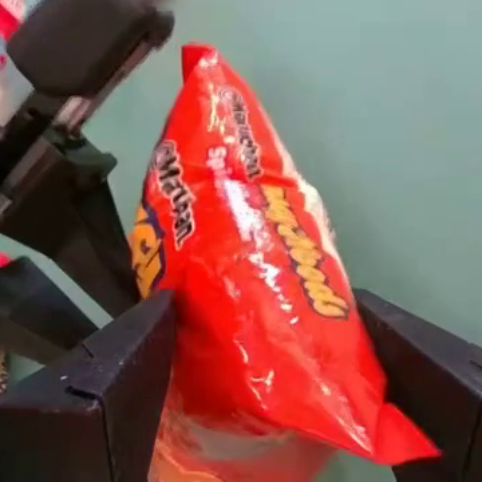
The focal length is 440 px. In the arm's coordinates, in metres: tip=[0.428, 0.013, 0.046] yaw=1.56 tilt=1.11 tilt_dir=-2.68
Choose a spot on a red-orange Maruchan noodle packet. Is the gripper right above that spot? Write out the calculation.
Red-orange Maruchan noodle packet: pixel (252, 268)
Where the gripper would land: (273, 311)
Error right in the picture ≈ 0.006 m, after correcting for the viewing angle (in raw pixels, the point is left of the landing spot)
Error up in the picture ≈ 0.004 m
Picture right, in the arm's axes = (cos(yaw), sin(yaw)) = (cos(1.56), sin(1.56)) = (0.011, 1.000)
Picture up, in the arm's axes = (-sin(yaw), cos(yaw)) = (-1.000, 0.011)
Move = error right × picture right + error up × picture up = 0.006 × (0.011, 1.000) + 0.004 × (-1.000, 0.011) = (-0.004, 0.006) m
Target = tip + move = (0.428, 0.013) + (-0.004, 0.006) = (0.424, 0.019) m
Distance to move = √((-0.004)² + 0.006²) = 0.007 m
Lined up (within 0.02 m)? 0.007 < 0.02, so yes
